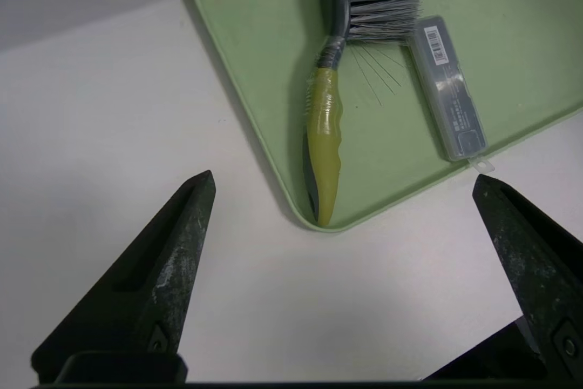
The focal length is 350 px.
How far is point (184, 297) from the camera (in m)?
0.09
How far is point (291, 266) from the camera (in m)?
0.27
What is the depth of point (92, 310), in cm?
6.9
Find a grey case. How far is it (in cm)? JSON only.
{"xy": [447, 89], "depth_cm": 29.5}
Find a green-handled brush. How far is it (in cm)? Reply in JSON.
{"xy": [324, 122], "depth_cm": 25.7}
